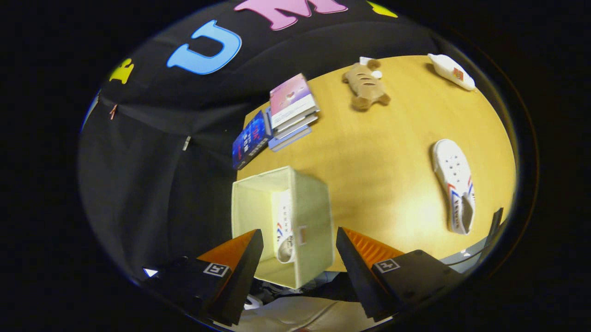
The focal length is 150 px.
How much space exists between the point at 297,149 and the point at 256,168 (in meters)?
0.21

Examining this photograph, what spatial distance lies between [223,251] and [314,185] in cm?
25.4

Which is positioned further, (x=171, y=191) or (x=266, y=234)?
(x=171, y=191)

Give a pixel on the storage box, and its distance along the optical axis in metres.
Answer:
[314,202], 0.309 metres

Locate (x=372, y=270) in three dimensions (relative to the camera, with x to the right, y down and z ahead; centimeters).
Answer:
(4.5, 7.1, 6.7)

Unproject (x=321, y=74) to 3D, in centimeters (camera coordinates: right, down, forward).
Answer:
(10.1, -53.6, 57.3)

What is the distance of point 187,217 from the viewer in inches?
27.54

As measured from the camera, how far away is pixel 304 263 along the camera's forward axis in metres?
0.23

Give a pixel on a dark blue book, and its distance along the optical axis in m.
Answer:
[251, 138], 0.572 m

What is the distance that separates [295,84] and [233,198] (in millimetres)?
491

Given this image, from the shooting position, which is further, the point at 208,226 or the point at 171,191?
the point at 208,226

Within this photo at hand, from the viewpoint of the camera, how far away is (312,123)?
0.49 meters

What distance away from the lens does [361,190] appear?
1.148ft

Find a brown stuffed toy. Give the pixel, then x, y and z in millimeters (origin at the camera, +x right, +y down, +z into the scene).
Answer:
(365, 84), at (188, -289, 334)

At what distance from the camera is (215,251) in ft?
0.30

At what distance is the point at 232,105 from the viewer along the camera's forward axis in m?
0.76

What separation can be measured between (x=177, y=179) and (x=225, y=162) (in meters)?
0.39

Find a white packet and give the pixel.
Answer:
(451, 71)

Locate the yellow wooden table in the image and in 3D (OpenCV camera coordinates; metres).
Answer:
(378, 152), at (0.198, -0.056, 0.344)

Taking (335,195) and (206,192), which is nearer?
(335,195)

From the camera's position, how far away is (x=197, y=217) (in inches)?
29.38

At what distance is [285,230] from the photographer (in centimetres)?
40.8
